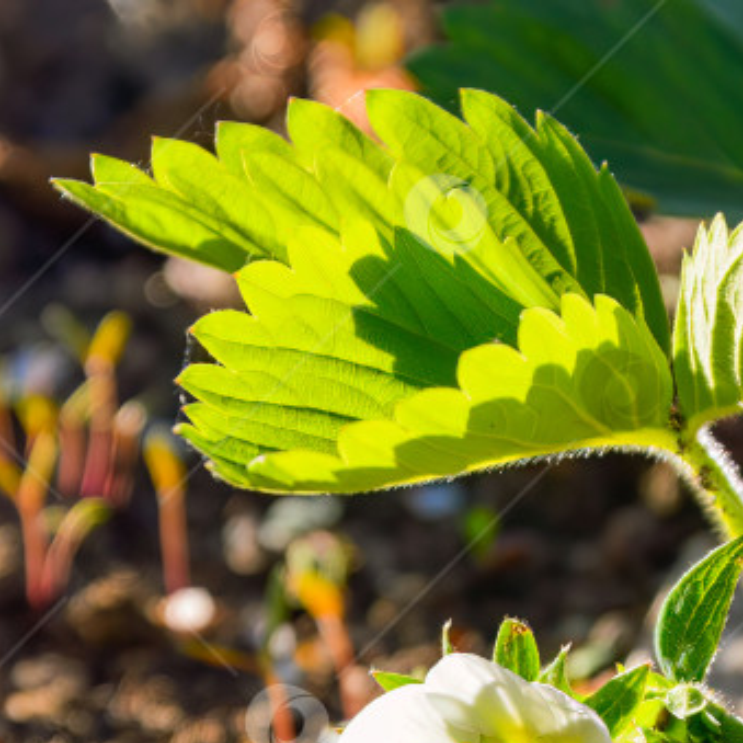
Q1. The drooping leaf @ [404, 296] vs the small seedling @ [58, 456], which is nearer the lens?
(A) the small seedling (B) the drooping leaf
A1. B

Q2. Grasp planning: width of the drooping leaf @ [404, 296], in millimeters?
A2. 31 millimeters.

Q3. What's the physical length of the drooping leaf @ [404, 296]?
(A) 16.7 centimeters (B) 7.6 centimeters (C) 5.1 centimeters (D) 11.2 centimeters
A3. C

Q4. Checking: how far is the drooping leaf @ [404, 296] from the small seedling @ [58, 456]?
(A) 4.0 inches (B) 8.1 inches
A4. A

